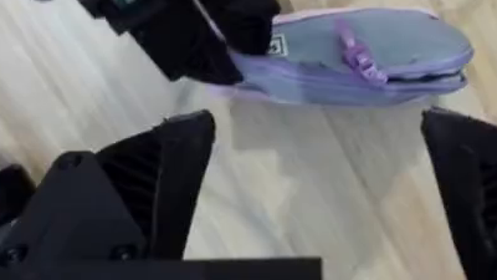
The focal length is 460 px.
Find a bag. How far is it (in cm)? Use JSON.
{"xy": [354, 56], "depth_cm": 32.5}
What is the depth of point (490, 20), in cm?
42.0
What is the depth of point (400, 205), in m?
0.449
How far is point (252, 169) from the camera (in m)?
0.436
